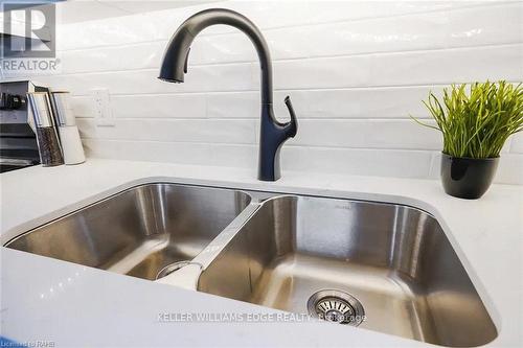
What's the camera depth reading for the faucet handle lever?
[1] 646 millimetres
[2] 1405 millimetres
[3] 3055 millimetres
1
Give your best guess for how wide the faucet handle lever is.
[1] 27 millimetres
[2] 108 millimetres
[3] 42 millimetres
[4] 68 millimetres
1
If you measured the longest edge of the black pepper grinder and of the faucet handle lever, which would be greater?
[1] the black pepper grinder
[2] the faucet handle lever
1
The black pepper grinder width?
[1] 86 millimetres
[2] 48 millimetres
2
which one closer to camera, the drain strainer at (336, 307) or the black pepper grinder?
[1] the black pepper grinder
[2] the drain strainer
2
Before I go further, how long is the drain strainer at (336, 307)?
[1] 52 millimetres
[2] 107 millimetres
[3] 221 millimetres
[4] 25 millimetres
2
